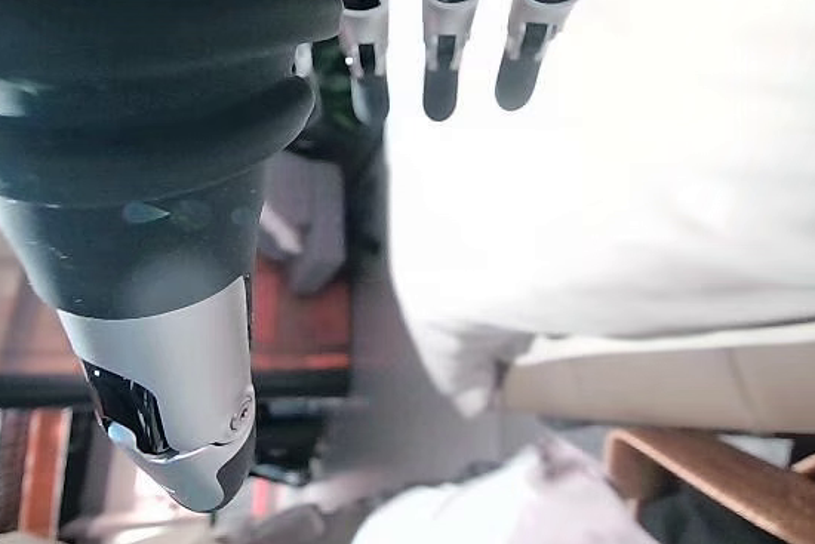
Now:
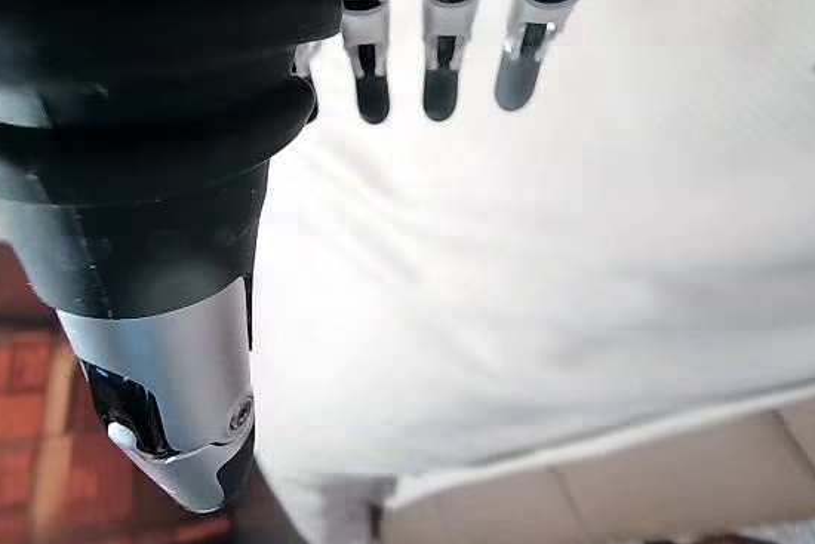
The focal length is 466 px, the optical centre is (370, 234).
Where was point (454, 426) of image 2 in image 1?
[624, 295]
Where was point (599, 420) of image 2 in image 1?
[813, 309]
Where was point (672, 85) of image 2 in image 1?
out of view
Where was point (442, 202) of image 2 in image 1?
[676, 41]
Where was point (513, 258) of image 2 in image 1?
[766, 111]
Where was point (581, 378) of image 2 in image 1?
[813, 259]
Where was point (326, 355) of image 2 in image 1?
[487, 212]
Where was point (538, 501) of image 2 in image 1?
[697, 381]
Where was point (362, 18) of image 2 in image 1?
moved
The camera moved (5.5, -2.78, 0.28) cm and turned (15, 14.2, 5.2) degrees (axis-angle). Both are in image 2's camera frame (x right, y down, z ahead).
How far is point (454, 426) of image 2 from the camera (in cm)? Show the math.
Match in image 1: (624, 295)
Lens distortion: small
With the camera's turn undone = (624, 295) rotated by (-15, -14.2, -5.2) degrees = (509, 396)
Disparity in x = 509 - 454 = 55 px
Pixels from centre = 509 - 370 = 139 px
Depth = (focal length × move right - pixels from centre × move ahead) / disparity = (466 × 5.5 - 139 × 0.28) / 55 = (2563 - 38.92) / 55 = 2524.08 / 55 = 45.9 cm
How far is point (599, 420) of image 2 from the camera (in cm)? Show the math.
Match in image 1: (813, 309)
Lens distortion: small
With the camera's turn undone = (813, 309) rotated by (-15, -14.2, -5.2) degrees = (660, 385)
Disparity in x = 660 - 599 = 61 px
Pixels from centre = 660 - 370 = 290 px
Depth = (focal length × move right - pixels from centre × move ahead) / disparity = (466 × 5.5 - 290 × 0.28) / 61 = (2563 - 81.2) / 61 = 2481.8 / 61 = 40.7 cm
